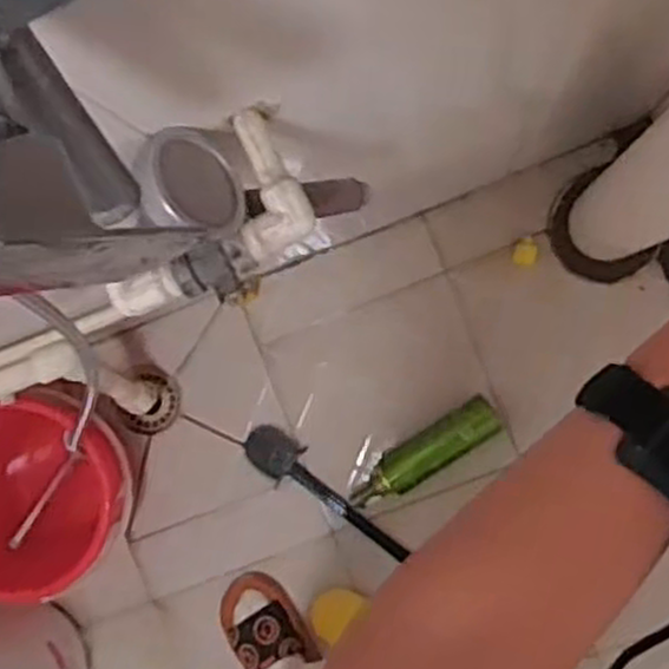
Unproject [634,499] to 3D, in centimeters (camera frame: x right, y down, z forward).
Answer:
(11.7, 6.4, 35.3)

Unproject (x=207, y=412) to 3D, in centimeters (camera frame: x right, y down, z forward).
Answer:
(-19.1, 11.7, 138.4)

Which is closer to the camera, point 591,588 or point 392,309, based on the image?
point 591,588

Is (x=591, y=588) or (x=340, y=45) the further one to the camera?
(x=340, y=45)

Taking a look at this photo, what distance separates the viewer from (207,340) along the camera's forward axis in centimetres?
136.1

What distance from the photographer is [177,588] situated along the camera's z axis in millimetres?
1389

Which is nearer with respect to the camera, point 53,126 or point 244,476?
point 53,126

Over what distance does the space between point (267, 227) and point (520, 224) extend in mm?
782

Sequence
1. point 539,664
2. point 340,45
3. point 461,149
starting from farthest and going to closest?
point 461,149 → point 340,45 → point 539,664

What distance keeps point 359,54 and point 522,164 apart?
2.505ft

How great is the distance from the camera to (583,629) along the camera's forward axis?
351mm

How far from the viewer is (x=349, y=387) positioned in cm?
138.3

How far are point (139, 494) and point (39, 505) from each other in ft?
0.46

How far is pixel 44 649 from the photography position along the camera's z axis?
4.363 ft

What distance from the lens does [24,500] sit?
1305mm

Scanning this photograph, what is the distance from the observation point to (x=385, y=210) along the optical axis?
1350 mm

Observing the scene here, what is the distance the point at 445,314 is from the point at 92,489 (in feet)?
1.92

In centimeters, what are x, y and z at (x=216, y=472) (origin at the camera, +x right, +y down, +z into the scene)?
(-17.7, 20.8, 138.6)

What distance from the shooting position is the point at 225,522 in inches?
54.76

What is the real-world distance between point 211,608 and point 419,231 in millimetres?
646

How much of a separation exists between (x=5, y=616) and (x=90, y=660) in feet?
0.49

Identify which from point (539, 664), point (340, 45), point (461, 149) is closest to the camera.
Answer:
point (539, 664)

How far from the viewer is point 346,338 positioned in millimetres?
1375
